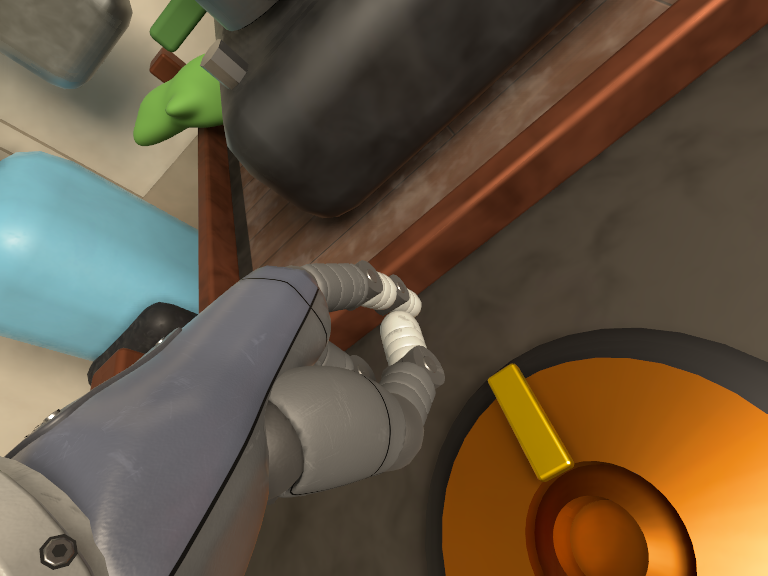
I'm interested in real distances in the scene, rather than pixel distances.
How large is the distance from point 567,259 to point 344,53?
0.28 metres

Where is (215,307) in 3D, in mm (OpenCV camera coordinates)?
(-43, 5, 115)

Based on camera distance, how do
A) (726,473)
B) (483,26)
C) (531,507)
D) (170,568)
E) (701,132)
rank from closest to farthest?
(170,568) < (726,473) < (531,507) < (701,132) < (483,26)

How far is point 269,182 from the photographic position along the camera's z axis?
1.698 ft

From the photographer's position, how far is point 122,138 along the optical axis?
6.481ft

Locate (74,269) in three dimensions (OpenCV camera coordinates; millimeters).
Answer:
(-1083, -65, 1576)

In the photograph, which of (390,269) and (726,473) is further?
(390,269)

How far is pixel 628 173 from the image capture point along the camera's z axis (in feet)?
1.29

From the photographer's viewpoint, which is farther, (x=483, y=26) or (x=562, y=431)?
(x=483, y=26)

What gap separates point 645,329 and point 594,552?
0.499 feet

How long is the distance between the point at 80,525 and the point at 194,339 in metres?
0.04

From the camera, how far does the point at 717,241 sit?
12.94 inches

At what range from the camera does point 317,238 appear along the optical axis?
0.64 m

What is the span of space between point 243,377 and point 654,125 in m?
0.44

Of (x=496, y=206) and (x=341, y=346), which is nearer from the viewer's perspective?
(x=496, y=206)

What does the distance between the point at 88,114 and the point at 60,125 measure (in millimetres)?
125

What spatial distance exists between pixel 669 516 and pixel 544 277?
0.21 m

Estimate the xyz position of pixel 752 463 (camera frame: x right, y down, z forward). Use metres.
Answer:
(0.195, 0.093, 0.238)

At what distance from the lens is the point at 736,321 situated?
302mm

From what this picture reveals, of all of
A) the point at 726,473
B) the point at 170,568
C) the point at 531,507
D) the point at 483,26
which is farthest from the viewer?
the point at 483,26

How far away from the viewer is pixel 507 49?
468 mm

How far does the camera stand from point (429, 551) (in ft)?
1.15

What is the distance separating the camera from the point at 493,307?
42.4 centimetres
